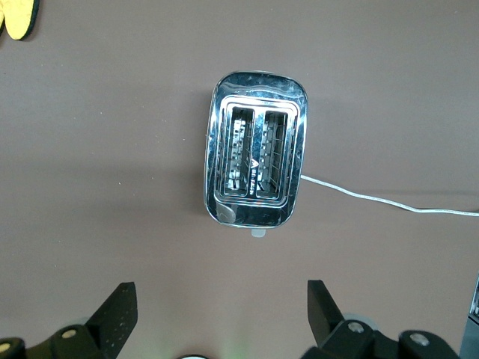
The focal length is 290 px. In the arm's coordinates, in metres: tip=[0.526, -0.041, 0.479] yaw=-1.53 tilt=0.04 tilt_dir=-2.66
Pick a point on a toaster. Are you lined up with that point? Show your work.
Toaster: pixel (257, 125)
Where the gripper would land: (229, 188)
Error right in the image ≈ 0.044 m
Error up in the image ≈ 0.100 m
Image right, in the arm's axes = (cos(yaw), sin(yaw)) = (cos(-1.53), sin(-1.53)) = (0.041, -0.999)
Image up, in the arm's axes = (-sin(yaw), cos(yaw)) = (0.999, 0.041)
Move = error right × image right + error up × image up = 0.044 × (0.041, -0.999) + 0.100 × (0.999, 0.041) = (0.102, -0.040) m
Target = tip + move = (0.526, -0.041) + (0.102, -0.040) = (0.628, -0.081) m
Length of the move = √(0.102² + (-0.040)²) = 0.110 m
Lined up (within 0.02 m)? 0.110 ≥ 0.02, so no
